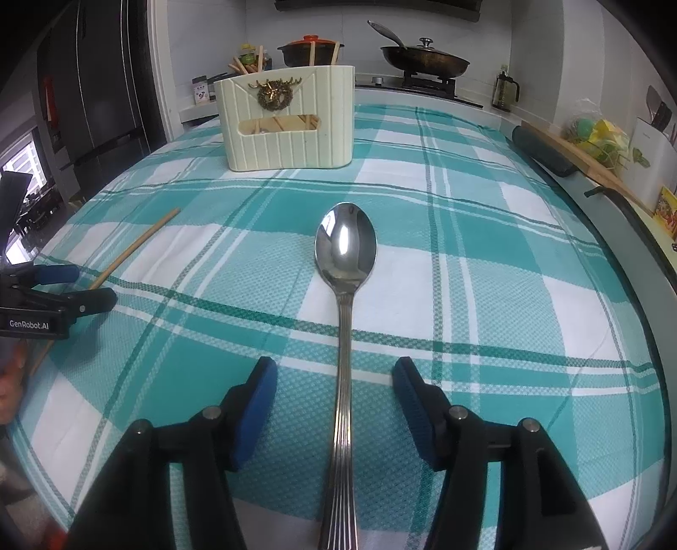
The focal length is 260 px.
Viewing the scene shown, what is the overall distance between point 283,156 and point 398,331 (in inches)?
9.40

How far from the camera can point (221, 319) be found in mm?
142

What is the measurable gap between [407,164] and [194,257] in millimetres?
262

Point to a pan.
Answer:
(425, 59)

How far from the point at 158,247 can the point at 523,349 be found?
11.31 inches

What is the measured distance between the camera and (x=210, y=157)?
1.097ft

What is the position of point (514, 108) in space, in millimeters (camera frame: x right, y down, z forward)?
(756, -771, 678)

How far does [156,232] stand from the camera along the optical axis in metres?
0.208

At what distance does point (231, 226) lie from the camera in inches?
7.98

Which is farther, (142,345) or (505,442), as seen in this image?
(142,345)

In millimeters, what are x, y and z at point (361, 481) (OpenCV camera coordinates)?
(11, 79, 87)

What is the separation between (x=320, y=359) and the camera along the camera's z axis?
0.126 metres

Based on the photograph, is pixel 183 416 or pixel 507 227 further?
pixel 507 227

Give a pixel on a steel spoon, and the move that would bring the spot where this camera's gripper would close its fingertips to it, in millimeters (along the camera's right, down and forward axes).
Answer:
(345, 296), offset (5, -34, 20)

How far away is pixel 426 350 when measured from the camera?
0.128 meters

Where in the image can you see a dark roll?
[543,150]

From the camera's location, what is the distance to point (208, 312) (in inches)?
5.69

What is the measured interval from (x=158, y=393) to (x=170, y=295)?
7.0cm

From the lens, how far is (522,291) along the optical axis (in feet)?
0.497

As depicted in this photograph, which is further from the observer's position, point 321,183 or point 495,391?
point 321,183
